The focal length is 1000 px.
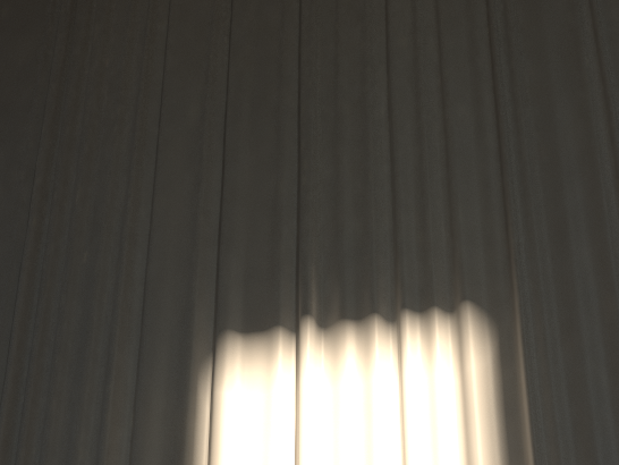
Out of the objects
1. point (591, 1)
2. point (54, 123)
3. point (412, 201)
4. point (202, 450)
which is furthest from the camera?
point (54, 123)

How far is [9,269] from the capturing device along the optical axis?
7.41 m

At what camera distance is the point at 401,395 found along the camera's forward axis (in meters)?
6.02

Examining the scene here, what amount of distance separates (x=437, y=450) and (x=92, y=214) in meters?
3.27

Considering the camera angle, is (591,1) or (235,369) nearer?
(235,369)

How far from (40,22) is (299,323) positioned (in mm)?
3975

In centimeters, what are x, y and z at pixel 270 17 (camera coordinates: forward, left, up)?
(807, 30, 162)

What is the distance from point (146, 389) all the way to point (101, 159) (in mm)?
2089

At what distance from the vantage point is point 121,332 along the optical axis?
6815 millimetres

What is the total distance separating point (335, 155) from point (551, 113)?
148 cm

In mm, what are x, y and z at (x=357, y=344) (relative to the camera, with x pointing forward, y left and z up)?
(6312, -307, -707)

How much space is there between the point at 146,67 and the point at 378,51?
185cm

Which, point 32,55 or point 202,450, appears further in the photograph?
point 32,55

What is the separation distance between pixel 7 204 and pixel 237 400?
2684mm

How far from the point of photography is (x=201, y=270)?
6920 millimetres

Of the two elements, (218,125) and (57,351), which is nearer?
(57,351)

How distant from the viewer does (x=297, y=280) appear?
6730 mm

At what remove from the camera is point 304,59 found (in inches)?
302

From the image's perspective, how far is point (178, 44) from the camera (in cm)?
816

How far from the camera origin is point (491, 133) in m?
6.92

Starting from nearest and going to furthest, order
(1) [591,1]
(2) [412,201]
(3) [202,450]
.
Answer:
1. (3) [202,450]
2. (2) [412,201]
3. (1) [591,1]

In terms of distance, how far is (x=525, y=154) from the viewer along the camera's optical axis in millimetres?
6714

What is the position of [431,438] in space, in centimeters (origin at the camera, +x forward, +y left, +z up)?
(582, -73, -122)
